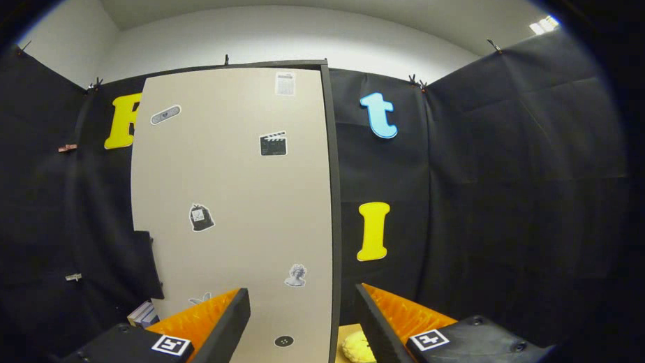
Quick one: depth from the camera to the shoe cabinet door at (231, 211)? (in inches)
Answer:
12.7 in
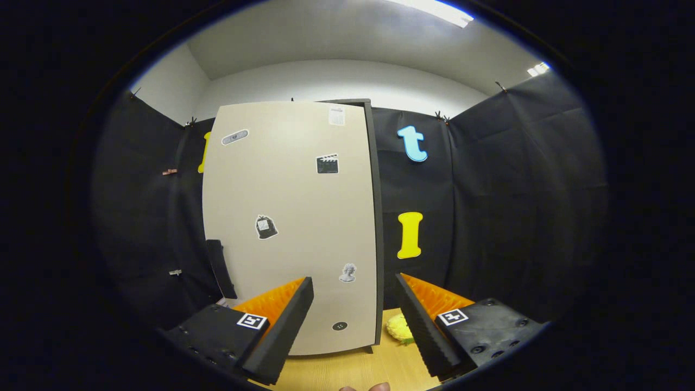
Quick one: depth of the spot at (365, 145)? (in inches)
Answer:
12.5 in
